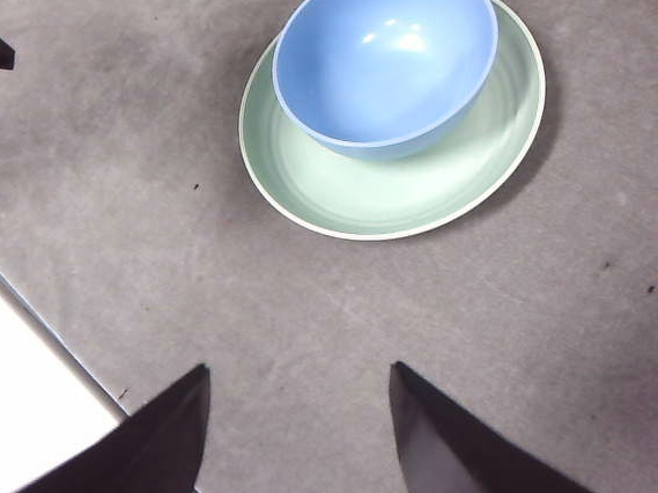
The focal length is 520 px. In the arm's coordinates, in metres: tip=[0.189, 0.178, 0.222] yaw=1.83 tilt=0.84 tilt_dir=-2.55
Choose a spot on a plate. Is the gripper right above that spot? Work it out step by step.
Plate: pixel (381, 192)
Going straight down, the gripper lands at: (414, 439)
Gap right in the picture ~ -0.008 m
Gap up in the picture ~ 0.153 m
Picture right, in the arm's axes = (cos(yaw), sin(yaw)) = (cos(1.83), sin(1.83)) = (-0.256, 0.967)
Picture up, in the arm's axes = (-sin(yaw), cos(yaw)) = (-0.967, -0.256)
Move = gap right * picture right + gap up * picture up = -0.008 * (-0.256, 0.967) + 0.153 * (-0.967, -0.256) = (-0.146, -0.047) m
New position = tip + move = (0.189, 0.178) + (-0.146, -0.047) = (0.043, 0.131) m
Distance to move = sqrt((-0.146)**2 + (-0.047)**2) = 0.153 m
Lined up (within 0.02 m)? 0.153 >= 0.02, so no
